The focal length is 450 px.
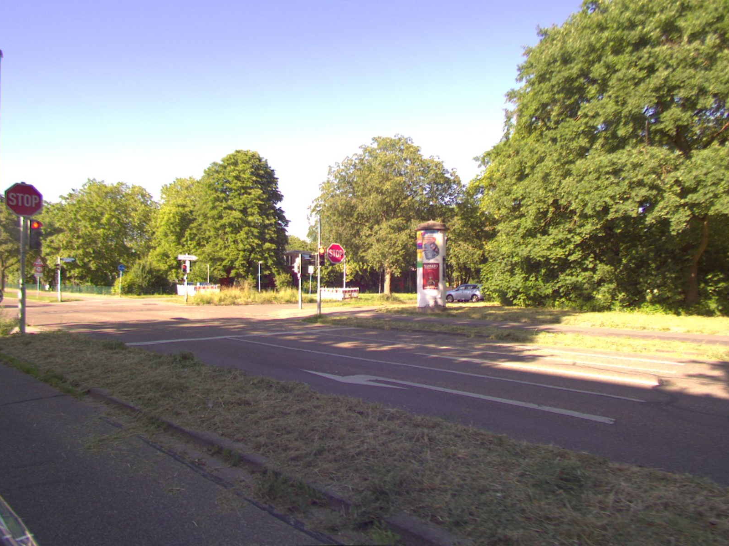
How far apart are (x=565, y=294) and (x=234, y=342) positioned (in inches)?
688

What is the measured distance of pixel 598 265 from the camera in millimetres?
20914

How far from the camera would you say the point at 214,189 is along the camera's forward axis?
54.6 metres

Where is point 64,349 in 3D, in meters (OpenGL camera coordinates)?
(-6.00, -1.49, -8.90)

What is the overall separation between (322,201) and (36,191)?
18326 millimetres

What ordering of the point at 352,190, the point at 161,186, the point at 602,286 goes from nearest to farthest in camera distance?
the point at 602,286 < the point at 352,190 < the point at 161,186

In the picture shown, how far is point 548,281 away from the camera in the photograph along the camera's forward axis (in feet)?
76.2

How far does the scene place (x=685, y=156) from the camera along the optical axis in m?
13.4

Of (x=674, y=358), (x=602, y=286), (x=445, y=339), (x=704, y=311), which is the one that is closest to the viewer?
(x=674, y=358)

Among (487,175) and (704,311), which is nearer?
(704,311)

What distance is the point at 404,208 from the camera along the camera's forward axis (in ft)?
94.8

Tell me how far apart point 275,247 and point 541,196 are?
3765 centimetres

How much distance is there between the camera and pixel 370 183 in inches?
1098

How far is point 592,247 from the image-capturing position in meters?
25.3

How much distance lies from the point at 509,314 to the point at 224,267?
1779 inches

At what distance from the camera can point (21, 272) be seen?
68.7 meters

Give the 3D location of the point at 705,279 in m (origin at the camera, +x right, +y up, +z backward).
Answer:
(14.23, -0.25, -19.57)

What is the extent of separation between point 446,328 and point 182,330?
864cm

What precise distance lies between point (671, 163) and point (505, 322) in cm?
747

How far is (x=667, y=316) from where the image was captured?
17.0 m

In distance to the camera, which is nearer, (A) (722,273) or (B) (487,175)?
(A) (722,273)

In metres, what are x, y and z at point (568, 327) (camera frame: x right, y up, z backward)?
(6.78, -1.77, -15.43)

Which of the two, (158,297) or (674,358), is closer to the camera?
(674,358)
